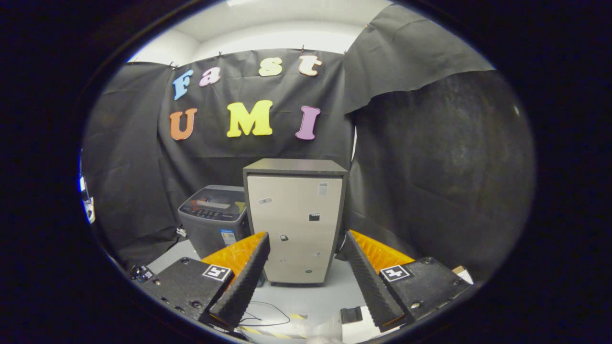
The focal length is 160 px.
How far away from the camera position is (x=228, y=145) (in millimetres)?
937

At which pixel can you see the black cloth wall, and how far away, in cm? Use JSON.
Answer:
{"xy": [444, 167], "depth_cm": 38.6}

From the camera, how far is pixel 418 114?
1.513ft

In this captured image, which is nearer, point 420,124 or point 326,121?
point 420,124

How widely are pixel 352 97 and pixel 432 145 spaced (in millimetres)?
658

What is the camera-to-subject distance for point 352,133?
0.99m

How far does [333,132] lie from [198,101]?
1.04 metres

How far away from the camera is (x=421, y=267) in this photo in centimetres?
6.3

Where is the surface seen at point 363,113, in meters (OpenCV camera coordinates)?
(0.341, -0.480, 0.892)

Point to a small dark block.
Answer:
[352, 314]

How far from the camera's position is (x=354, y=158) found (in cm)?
103.5

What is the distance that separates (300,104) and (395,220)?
3.192ft

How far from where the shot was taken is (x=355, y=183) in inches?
41.22

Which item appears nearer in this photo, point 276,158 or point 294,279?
point 294,279

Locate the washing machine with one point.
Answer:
(215, 217)

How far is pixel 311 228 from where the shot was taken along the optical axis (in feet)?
1.75

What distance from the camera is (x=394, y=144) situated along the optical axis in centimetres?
65.6

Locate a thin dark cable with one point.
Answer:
(256,317)

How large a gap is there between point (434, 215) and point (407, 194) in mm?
189

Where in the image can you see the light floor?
(306,298)

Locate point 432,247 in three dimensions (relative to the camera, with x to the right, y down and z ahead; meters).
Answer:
(0.482, 0.312, 0.415)

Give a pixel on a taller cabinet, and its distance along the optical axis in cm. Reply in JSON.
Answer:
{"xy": [299, 219], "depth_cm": 52.4}

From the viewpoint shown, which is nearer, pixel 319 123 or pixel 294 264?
pixel 294 264
